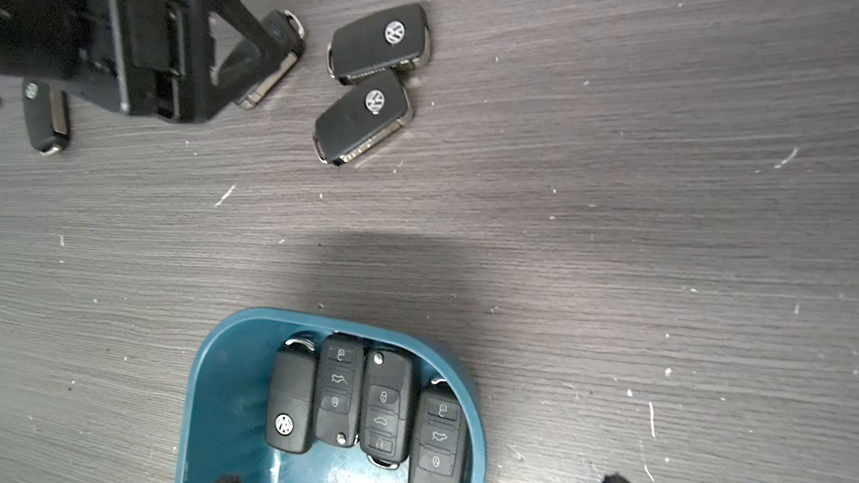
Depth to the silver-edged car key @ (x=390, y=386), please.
21.3 cm, roughly.

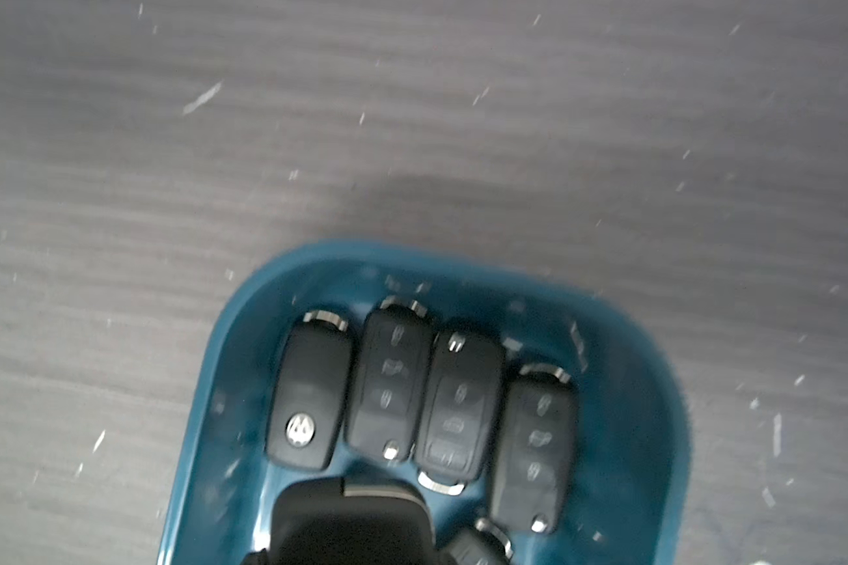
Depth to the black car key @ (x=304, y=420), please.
18.8 cm, roughly.

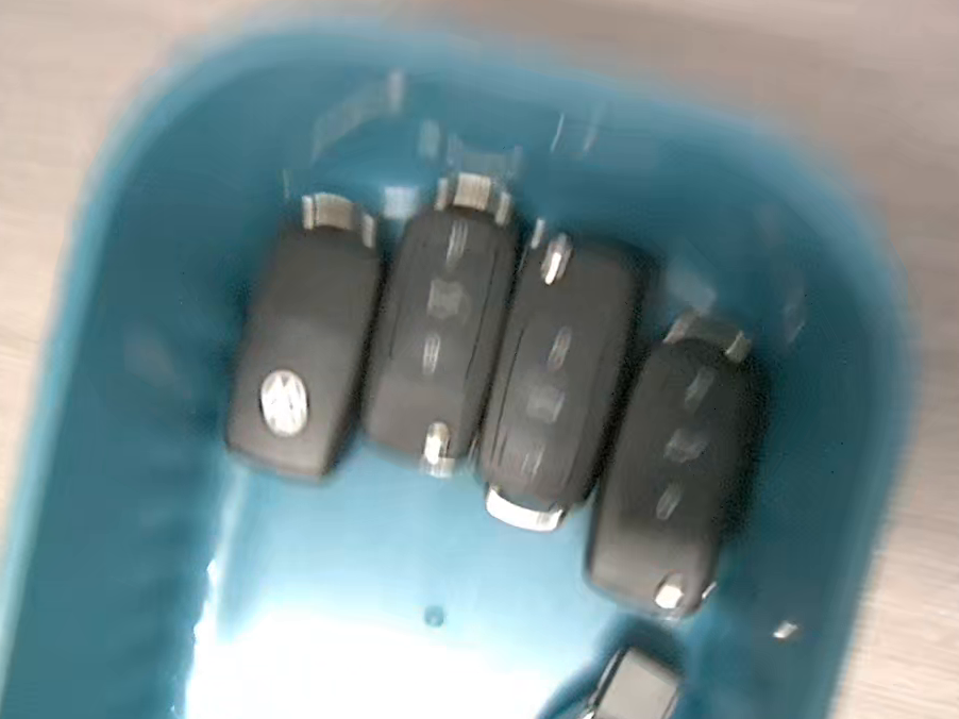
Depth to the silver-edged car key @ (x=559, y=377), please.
17.5 cm, roughly.

